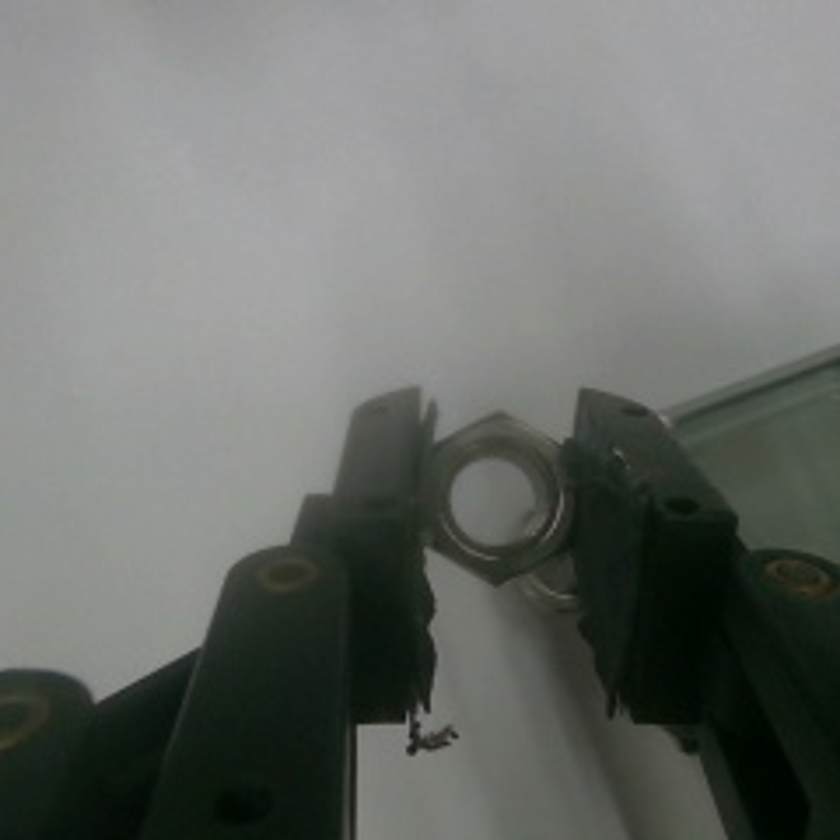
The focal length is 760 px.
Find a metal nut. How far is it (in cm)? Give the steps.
Position in the image: (498, 439)
Edge pixels: (478, 426), (515, 575)
Size in the image = sqrt((515 - 478)**2 + (575 - 426)**2) = 154 px
Actual size ~ 1.8 cm
Depth = focal length * actual size / size in the image = 760 * 1.8 / 154 = 8.9 cm
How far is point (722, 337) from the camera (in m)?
0.17
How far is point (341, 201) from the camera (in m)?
0.18
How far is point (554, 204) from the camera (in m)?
0.18
